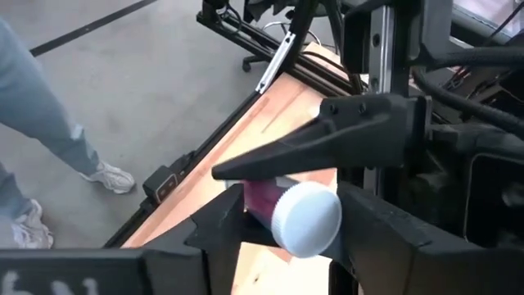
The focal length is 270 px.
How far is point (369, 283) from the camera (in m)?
0.078
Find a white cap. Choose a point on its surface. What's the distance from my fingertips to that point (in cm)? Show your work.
Where the fingertips would meet: pixel (291, 194), depth ≈ 10.9 cm
White cap: pixel (307, 217), depth ≈ 9.3 cm
Ahead = object depth − fingertip depth = 9.3 − 10.9 = -1.6 cm
Right of the fingertips ≈ 0.4 cm
Down from the fingertips ≈ 0.6 cm
Distance = √(ahead² + right² + down²) = √((-1.6)² + 0.4² + 0.6²) = 1.8 cm
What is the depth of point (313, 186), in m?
0.094
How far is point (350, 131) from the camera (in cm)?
11.3
